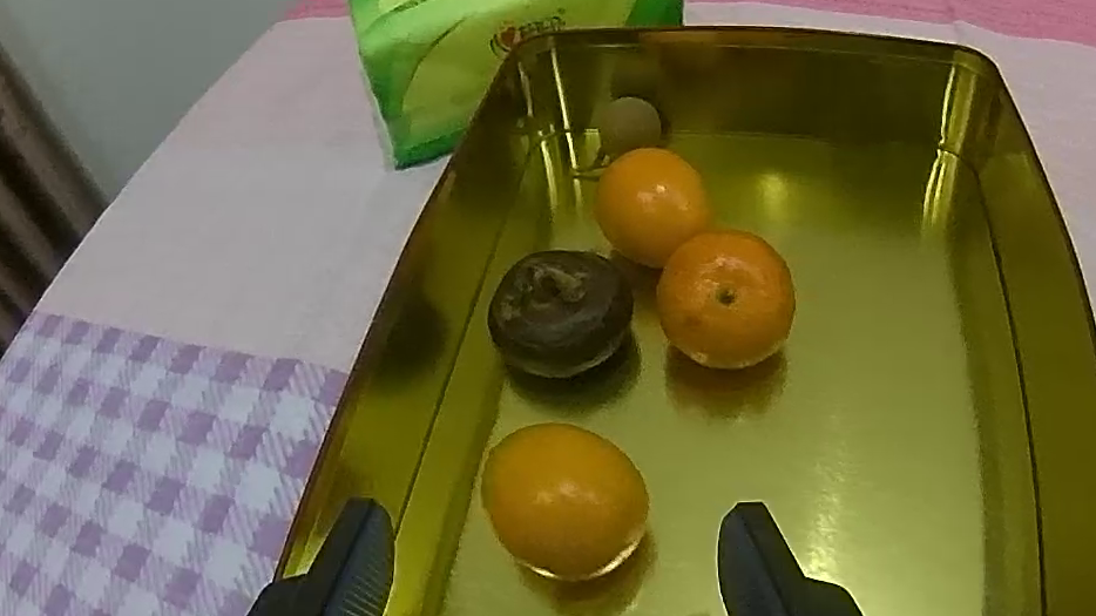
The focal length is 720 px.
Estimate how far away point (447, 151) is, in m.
0.29
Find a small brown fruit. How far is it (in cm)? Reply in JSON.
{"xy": [629, 120], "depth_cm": 25.9}
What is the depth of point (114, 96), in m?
0.77
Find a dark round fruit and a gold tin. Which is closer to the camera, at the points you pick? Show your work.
Dark round fruit: at (559, 313), depth: about 20.3 cm
Gold tin: at (1067, 261), depth: about 15.2 cm
Depths: 15.2 < 20.3
Closer to the camera: gold tin
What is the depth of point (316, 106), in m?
0.35
